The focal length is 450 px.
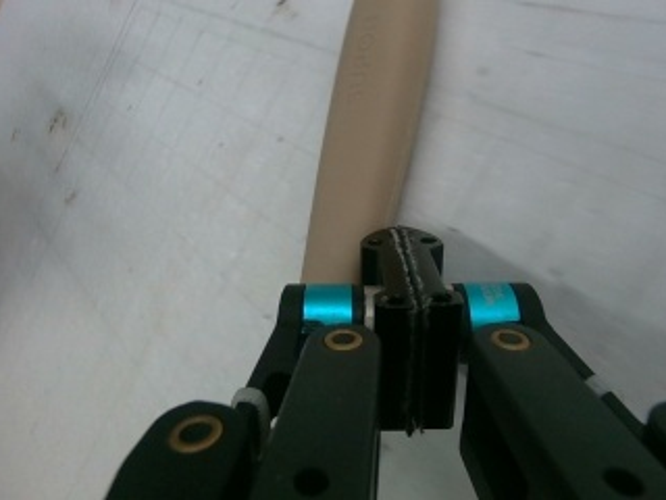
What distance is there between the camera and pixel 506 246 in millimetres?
97

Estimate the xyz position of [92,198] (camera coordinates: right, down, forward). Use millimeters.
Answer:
(-107, -23, 206)

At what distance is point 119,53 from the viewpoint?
0.22 metres

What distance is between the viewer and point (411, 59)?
4.34 inches

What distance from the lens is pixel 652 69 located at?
0.09 m

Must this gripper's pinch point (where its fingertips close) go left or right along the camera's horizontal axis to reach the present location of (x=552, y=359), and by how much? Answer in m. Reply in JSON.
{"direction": "right", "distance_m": 0.017}

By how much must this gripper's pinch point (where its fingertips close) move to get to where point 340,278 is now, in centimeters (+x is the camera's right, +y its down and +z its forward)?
(-1.2, 0.0, -1.0)

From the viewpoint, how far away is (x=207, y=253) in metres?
0.15

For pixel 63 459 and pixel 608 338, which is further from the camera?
pixel 63 459

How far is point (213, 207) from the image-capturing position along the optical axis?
0.16 m

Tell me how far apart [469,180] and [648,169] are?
36mm

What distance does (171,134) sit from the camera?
0.593 feet

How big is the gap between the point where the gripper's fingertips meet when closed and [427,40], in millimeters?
60

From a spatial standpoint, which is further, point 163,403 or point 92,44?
point 92,44

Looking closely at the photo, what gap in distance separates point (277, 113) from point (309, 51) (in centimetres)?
2.2

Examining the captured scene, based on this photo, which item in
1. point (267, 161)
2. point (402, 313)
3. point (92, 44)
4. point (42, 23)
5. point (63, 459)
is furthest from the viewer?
point (42, 23)

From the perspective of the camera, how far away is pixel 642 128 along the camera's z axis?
0.09 metres

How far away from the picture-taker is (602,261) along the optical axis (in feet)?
0.28

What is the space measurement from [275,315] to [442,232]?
0.05 meters

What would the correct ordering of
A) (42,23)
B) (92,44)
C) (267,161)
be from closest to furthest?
(267,161) → (92,44) → (42,23)

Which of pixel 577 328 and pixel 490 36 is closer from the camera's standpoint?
pixel 577 328

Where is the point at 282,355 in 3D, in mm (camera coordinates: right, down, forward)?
(-9, 18, 78)

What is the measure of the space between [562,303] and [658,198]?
0.03 metres

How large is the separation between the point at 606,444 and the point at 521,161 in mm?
67

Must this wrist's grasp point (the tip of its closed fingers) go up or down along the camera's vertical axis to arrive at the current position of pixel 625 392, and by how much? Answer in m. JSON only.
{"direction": "down", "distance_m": 0.020}

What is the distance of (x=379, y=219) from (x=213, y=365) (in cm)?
7.7

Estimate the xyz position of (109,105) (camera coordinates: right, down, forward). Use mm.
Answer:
(-105, -68, 216)
